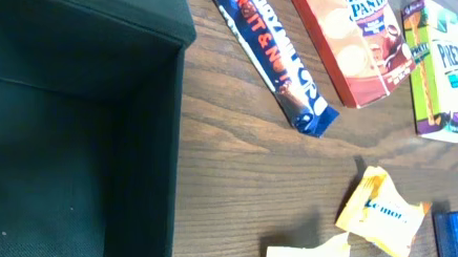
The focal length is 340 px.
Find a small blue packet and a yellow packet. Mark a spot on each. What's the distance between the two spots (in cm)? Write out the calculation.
Small blue packet: at (454, 222), depth ≈ 34.0 cm
Yellow packet: at (378, 216), depth ≈ 27.2 cm
Offset in the image plane ≈ 11.6 cm
Depth offset = 34.0 - 27.2 = 6.8 cm
Total distance = √(offset in the image plane² + depth offset²) = √(11.6² + 6.8²) = 13.4 cm
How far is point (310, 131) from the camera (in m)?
0.256
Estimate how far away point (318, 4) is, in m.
0.264
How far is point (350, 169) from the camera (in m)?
0.296
